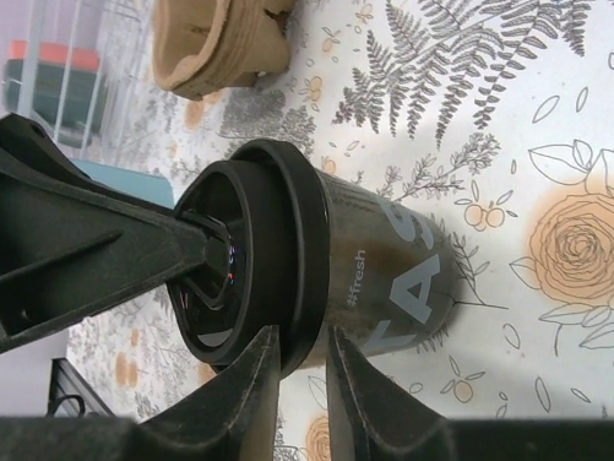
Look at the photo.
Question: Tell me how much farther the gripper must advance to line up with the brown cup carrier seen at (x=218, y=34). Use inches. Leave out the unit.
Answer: 7.9

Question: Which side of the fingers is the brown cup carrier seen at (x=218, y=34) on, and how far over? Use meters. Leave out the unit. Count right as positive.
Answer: -0.051

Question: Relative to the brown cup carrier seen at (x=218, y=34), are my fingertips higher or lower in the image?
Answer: lower

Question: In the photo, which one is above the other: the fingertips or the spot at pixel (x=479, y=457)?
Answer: the fingertips

